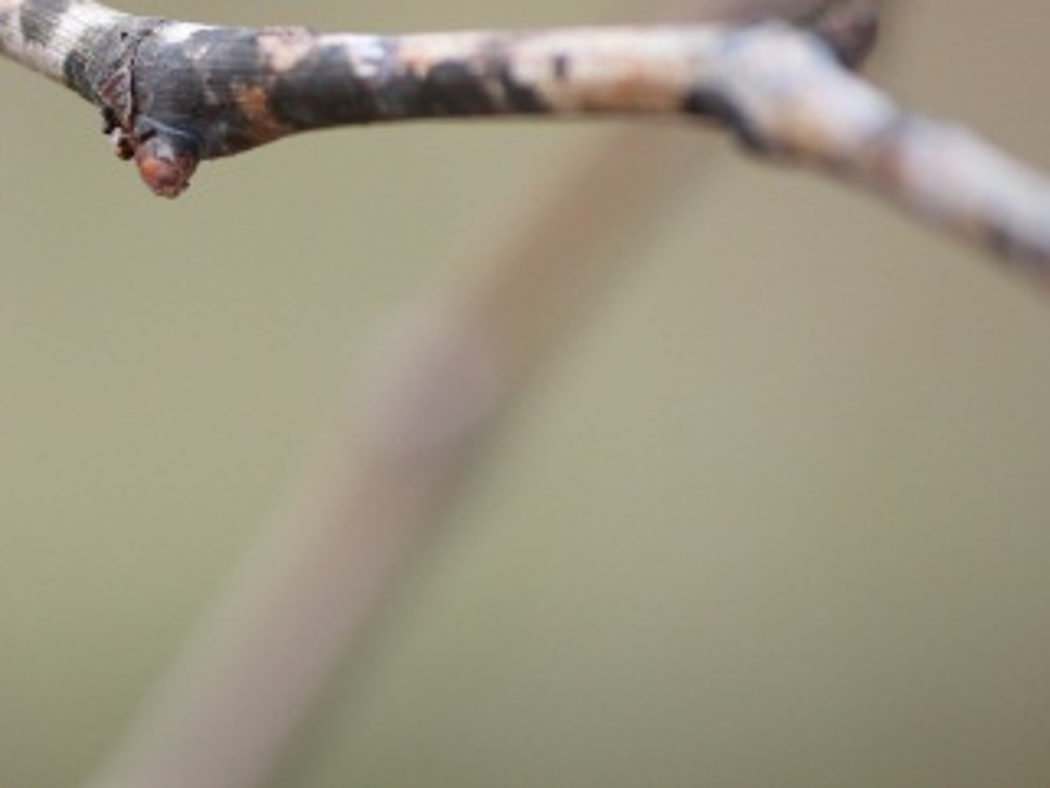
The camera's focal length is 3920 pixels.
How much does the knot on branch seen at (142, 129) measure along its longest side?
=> 14 mm
